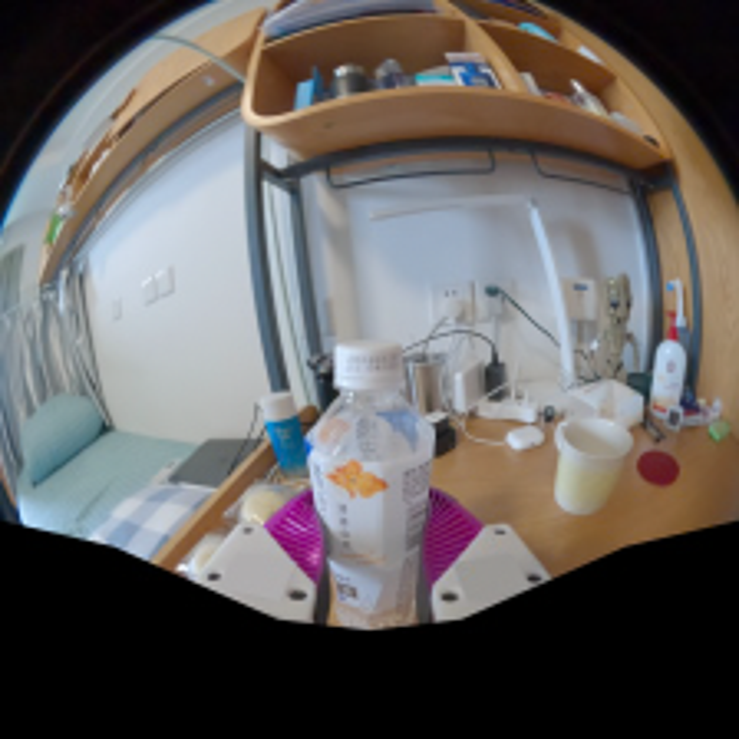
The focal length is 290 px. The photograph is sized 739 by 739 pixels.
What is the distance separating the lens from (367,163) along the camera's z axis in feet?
1.424

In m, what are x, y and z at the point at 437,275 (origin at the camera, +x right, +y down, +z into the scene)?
(0.129, -0.181, 0.535)

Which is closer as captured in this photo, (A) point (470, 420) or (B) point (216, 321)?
(A) point (470, 420)

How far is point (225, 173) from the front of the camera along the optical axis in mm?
587

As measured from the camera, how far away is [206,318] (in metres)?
0.695

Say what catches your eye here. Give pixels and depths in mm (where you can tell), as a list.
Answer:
- cream paper cup (592,463): 198 mm
- clear plastic water bottle (367,473)
- metal kettle (433,387): 452 mm
- bed (100,480)
- wooden desk (529,496): 273 mm
- red lid (658,470)

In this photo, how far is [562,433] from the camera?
25.2cm

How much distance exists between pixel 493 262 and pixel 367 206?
276 millimetres

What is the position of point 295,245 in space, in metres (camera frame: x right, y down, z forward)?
(-0.153, -0.246, 0.530)

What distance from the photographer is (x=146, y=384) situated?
0.808 m

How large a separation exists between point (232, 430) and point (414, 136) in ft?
2.782

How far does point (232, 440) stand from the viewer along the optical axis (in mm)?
753

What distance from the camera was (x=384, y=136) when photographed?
0.360 metres

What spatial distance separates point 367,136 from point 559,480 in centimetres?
55.2

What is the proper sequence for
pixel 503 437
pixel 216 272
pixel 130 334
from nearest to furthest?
pixel 503 437 → pixel 216 272 → pixel 130 334

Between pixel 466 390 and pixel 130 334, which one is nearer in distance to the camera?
pixel 466 390

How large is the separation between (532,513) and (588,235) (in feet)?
1.903

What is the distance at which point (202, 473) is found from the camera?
57.5cm
